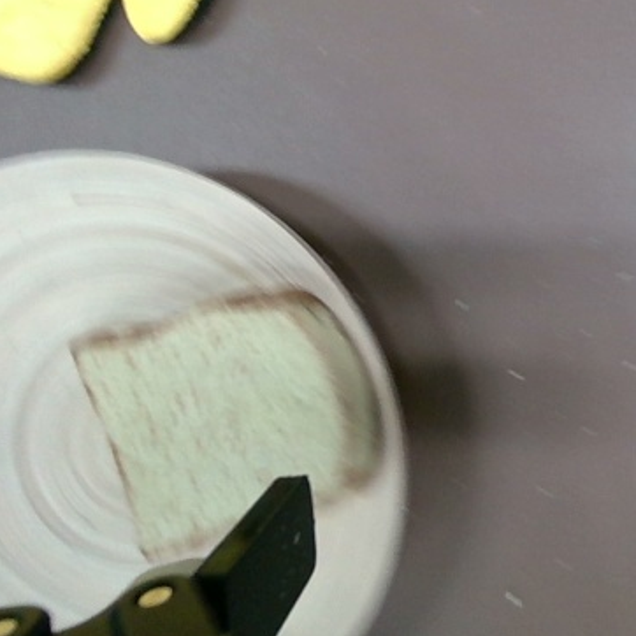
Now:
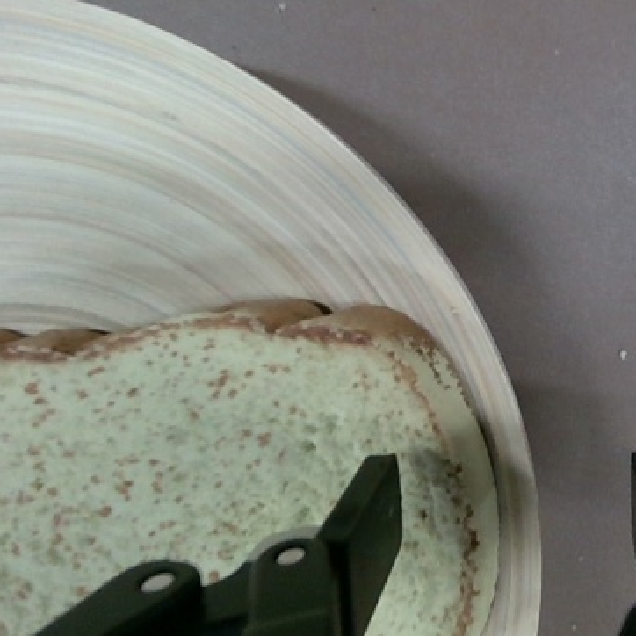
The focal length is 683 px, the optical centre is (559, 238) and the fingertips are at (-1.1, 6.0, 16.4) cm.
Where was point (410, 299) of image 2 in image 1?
[305, 282]
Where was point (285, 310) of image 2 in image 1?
[245, 298]
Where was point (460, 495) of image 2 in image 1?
[339, 383]
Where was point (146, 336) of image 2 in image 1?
[176, 322]
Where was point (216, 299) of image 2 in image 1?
[208, 297]
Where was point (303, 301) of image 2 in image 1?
[253, 292]
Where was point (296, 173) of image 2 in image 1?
[236, 223]
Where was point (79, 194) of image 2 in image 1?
[133, 255]
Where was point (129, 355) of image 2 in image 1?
[170, 335]
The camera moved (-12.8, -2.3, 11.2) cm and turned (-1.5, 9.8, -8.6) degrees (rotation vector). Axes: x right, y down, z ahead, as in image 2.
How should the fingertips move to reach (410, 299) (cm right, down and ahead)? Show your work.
In image 1: (305, 282)
Lens distortion: small
Corrected for the turn = (305, 282) rotated by (1.5, -9.8, 8.6) degrees = (159, 216)
Parallax in x = 159 - 410 = -251 px
Pixels from centre = 159 - 559 = -400 px
Depth = (focal length * move right - pixels from centre * move ahead) / parallax = (683 * (-12.8) - (-400) * 11.2) / (-251) = (-8742.4 - (-4480)) / (-251) = -4262.4 / (-251) = 17.0 cm
Right of the camera = (x - centre x) * depth / focal length = (410 - 559) * 17.0 / 683 = -3.7 cm
Down from the camera = (y - centre y) * depth / focal length = (299 - 238) * 17.0 / 683 = 1.5 cm
From the fingertips = (right, down, depth) - fingertips = (-3.7, 1.5, 17.0) - (-1.1, 6.0, 16.4) = (-2.6, -4.5, 0.6) cm
Between the fingers? no
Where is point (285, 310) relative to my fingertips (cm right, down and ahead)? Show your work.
In image 1: (245, 298)
Lens distortion: small
Corrected for the turn = (245, 298) rotated by (1.5, -9.8, 8.6) degrees = (86, 223)
Parallax in x = 86 - 285 = -199 px
Pixels from centre = 86 - 559 = -473 px
Depth = (focal length * move right - pixels from centre * move ahead) / parallax = (683 * (-12.8) - (-473) * 11.2) / (-199) = (-8742.4 - (-5297.6)) / (-199) = -3444.8 / (-199) = 17.3 cm
Right of the camera = (x - centre x) * depth / focal length = (285 - 559) * 17.3 / 683 = -6.9 cm
Down from the camera = (y - centre y) * depth / focal length = (310 - 238) * 17.3 / 683 = 1.8 cm
From the fingertips = (right, down, depth) - fingertips = (-6.9, 1.8, 17.3) - (-1.1, 6.0, 16.4) = (-5.8, -4.2, 0.9) cm
Between the fingers? no
